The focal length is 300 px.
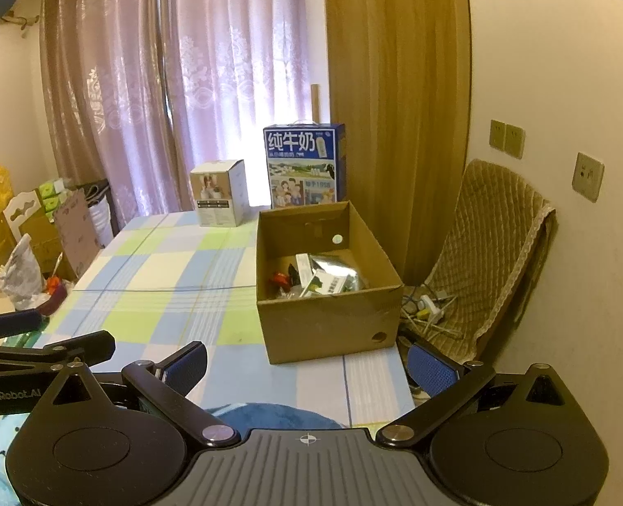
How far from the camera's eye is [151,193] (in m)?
1.730

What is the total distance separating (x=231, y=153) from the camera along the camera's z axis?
1706 millimetres

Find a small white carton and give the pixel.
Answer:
(306,268)

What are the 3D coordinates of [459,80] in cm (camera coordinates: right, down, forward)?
(50.0, -59.3, 83.7)

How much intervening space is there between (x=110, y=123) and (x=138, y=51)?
0.485 m

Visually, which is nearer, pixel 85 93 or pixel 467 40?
pixel 467 40

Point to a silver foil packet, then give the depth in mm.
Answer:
(337, 271), 551 mm

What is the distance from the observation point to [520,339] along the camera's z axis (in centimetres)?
72.9

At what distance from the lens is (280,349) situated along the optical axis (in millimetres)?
450

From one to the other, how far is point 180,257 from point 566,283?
99.2cm

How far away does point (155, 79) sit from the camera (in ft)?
4.547

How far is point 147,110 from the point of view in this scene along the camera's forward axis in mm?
1471

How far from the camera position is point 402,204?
1066mm

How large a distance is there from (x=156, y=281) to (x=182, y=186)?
121.9cm

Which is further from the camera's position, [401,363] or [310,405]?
[401,363]

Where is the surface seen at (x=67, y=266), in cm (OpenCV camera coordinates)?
(-118.8, 4.7, 115.2)

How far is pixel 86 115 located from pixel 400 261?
2.032 meters

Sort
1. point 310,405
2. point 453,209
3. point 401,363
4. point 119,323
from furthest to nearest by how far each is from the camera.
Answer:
point 453,209, point 119,323, point 401,363, point 310,405

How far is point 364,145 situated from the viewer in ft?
3.111
